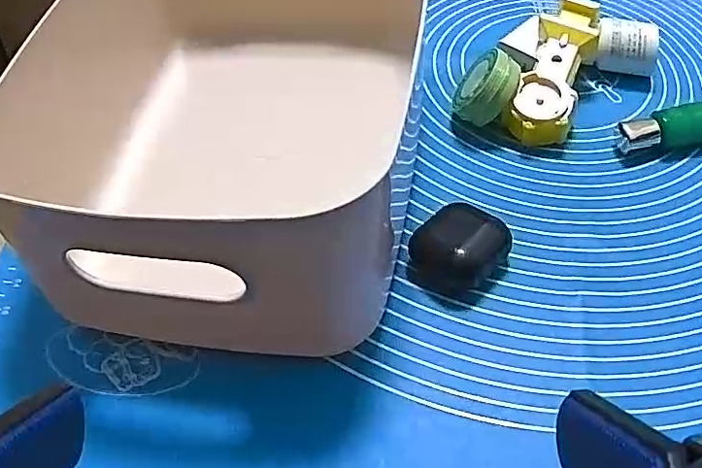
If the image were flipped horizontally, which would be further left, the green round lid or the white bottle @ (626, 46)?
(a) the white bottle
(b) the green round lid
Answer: (a)
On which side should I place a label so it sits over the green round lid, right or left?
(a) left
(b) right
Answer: (b)
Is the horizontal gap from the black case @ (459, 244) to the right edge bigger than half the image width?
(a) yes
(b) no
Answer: (b)
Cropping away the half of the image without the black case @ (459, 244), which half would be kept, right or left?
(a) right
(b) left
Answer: (a)
